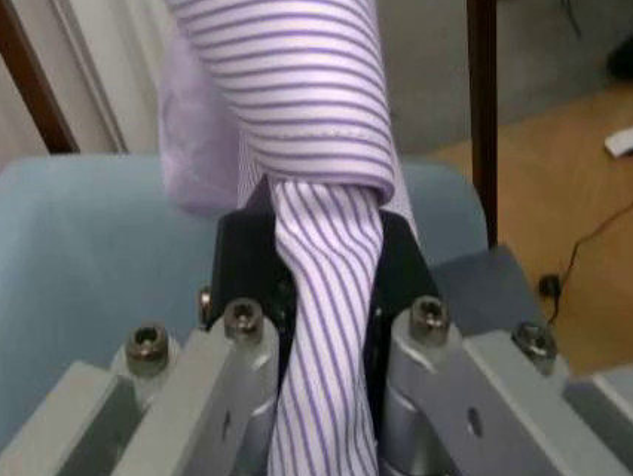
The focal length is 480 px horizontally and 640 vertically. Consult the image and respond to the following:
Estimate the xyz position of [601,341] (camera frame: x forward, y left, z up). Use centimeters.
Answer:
(114.3, -61.5, -16.7)

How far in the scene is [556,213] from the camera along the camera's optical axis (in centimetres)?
135.9

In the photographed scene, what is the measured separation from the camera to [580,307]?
3.925 feet

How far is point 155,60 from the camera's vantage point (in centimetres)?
104.3

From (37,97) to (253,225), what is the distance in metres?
0.707

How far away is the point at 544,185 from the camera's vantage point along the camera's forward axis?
1.419 metres

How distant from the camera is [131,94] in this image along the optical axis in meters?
1.067

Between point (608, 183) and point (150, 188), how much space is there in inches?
48.48

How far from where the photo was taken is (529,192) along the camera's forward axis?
1.417 metres

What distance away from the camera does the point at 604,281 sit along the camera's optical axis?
1222 millimetres

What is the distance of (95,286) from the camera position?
26.90 inches

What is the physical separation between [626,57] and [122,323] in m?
1.603

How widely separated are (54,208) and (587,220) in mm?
1262

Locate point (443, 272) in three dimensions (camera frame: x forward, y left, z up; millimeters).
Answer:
(728, -180, -37)

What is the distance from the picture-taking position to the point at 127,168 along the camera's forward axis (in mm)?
688

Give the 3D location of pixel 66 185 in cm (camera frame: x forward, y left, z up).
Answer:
(65.8, 36.3, 5.7)
